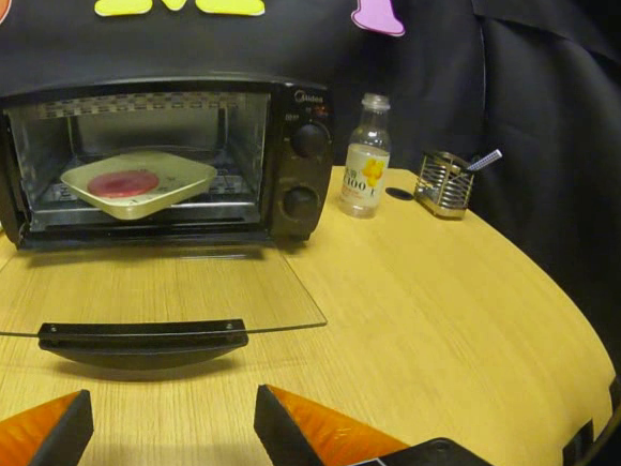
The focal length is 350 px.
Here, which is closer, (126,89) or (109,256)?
(126,89)

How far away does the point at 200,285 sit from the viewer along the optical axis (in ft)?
0.963

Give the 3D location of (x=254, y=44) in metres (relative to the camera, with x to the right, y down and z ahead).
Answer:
(-0.071, -0.424, 0.585)

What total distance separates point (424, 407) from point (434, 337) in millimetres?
83

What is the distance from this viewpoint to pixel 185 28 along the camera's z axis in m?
0.518

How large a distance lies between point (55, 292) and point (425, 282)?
380mm

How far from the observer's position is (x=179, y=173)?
358mm

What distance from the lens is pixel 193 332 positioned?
0.186m

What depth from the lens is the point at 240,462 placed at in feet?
0.516

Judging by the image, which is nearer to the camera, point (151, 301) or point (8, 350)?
point (8, 350)

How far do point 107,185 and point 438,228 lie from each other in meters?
0.457

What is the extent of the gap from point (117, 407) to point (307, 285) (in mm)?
208

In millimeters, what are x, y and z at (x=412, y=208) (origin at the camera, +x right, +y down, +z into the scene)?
(173, -46, 552)

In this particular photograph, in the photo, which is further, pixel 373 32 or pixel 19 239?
pixel 373 32

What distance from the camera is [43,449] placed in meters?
0.061

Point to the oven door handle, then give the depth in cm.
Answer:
[142,340], 17.4 cm

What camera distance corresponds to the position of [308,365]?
23.8cm

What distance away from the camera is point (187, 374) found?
0.206 metres
